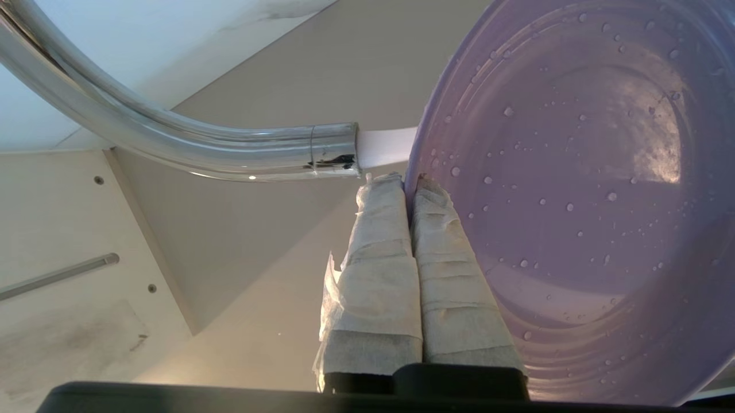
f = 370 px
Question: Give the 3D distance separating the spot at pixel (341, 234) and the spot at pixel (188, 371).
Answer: 35.9 cm

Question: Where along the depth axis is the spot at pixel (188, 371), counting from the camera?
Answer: 61.9 cm

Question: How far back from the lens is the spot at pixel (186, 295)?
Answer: 64.1 cm

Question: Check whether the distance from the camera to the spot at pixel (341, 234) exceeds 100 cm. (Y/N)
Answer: N

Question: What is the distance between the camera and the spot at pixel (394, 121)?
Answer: 51.5 cm

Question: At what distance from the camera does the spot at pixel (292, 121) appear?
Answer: 54.2 cm

